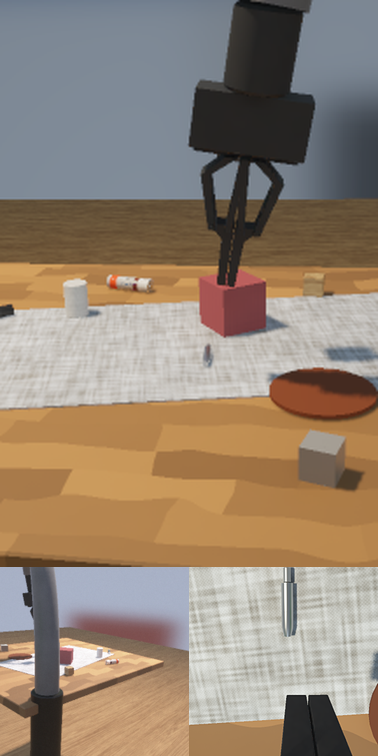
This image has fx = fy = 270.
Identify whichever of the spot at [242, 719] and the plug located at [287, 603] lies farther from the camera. The spot at [242, 719]
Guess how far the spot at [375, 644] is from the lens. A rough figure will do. 20 cm
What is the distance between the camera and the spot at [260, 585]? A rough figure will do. 21 cm
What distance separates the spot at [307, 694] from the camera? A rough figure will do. 22 cm
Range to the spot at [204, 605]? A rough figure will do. 22 cm
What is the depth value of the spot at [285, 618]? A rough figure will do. 20 cm
